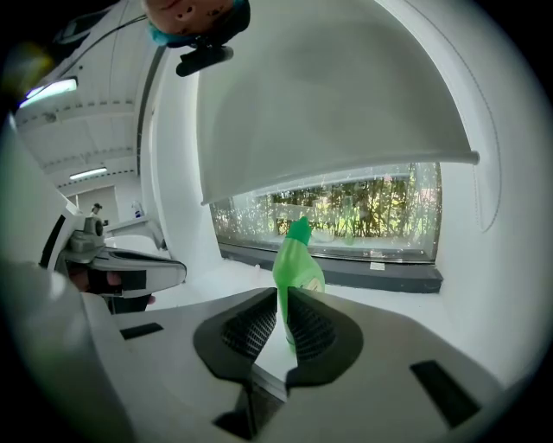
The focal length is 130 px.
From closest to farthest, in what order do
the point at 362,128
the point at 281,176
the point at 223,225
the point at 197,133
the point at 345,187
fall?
1. the point at 362,128
2. the point at 281,176
3. the point at 345,187
4. the point at 197,133
5. the point at 223,225

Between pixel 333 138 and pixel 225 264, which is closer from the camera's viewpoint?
pixel 333 138

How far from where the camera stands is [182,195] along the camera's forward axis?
1.596 ft

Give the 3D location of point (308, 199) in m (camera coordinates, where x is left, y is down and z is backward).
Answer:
(-0.120, -0.082, -0.480)

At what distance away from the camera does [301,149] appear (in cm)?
23.1

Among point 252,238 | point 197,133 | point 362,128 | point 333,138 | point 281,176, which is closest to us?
point 362,128

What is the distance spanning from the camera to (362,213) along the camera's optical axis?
0.38 meters

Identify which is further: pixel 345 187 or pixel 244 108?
pixel 345 187

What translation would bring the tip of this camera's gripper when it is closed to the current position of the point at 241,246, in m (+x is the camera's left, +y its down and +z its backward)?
(0.188, 0.084, -0.590)

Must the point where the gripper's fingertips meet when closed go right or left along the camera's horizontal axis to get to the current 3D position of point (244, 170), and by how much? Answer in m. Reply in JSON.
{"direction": "left", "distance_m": 0.079}

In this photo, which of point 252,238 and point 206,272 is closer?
point 206,272

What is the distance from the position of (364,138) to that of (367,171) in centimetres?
22.4

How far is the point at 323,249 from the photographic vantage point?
18.00 inches

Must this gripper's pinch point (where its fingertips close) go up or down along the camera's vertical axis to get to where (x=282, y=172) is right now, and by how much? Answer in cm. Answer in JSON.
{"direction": "up", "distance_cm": 15.5}

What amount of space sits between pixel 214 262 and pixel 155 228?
1.19 metres

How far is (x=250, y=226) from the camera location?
2.352 feet

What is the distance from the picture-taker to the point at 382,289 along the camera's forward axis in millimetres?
280

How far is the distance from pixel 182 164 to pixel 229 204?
36.0 centimetres

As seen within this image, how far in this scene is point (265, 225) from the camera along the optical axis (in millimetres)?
644

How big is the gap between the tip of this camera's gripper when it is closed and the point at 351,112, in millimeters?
272

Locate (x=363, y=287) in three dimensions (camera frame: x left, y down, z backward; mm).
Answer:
(-247, 191, -312)

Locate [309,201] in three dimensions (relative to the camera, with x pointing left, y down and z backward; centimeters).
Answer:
(-12.3, -7.5, -47.9)

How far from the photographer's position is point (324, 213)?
45.7 cm

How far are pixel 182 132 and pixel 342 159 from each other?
2.184 feet

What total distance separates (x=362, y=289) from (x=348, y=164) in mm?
338

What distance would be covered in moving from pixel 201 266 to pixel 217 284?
0.14 metres

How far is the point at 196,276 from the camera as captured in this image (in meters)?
0.52
